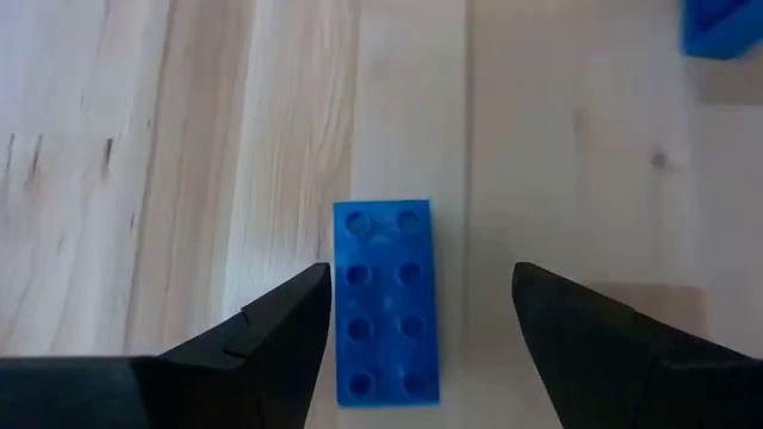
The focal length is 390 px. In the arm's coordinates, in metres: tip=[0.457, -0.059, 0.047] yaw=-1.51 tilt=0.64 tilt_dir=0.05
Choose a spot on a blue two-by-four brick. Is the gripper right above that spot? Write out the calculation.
Blue two-by-four brick: at (384, 304)
Spot straight below the gripper: (417, 289)
Offset right in the image ≈ -0.010 m
Offset up in the image ≈ -0.005 m
Image right, in the arm's axes = (cos(yaw), sin(yaw)) = (cos(-1.51), sin(-1.51)) = (0.061, -0.998)
Image up, in the arm's axes = (-sin(yaw), cos(yaw)) = (0.998, 0.061)
Move = offset right · image right + offset up · image up = -0.010 · (0.061, -0.998) + (-0.005) · (0.998, 0.061) = (-0.006, 0.010) m
New position = tip + move = (0.457, -0.059) + (-0.006, 0.010) = (0.451, -0.049) m
Length of the move = √((-0.006)² + 0.010²) = 0.012 m
Lined up (within 0.02 m)? 0.012 < 0.02, so yes
